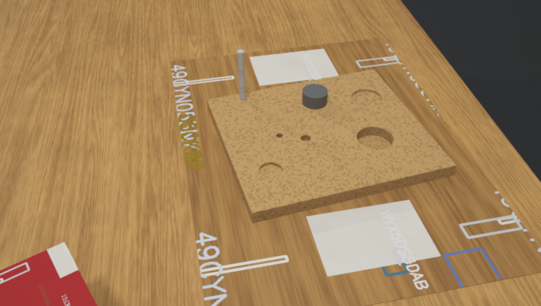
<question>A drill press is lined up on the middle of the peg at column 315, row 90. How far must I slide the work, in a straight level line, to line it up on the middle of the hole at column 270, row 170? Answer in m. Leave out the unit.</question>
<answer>0.12</answer>
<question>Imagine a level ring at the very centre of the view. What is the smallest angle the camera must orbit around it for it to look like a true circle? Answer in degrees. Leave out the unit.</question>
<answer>49</answer>
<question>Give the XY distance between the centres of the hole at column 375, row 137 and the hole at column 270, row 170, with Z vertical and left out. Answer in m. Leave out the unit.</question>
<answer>0.12</answer>
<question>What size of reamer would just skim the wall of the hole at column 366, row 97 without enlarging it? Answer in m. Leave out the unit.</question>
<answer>0.03</answer>
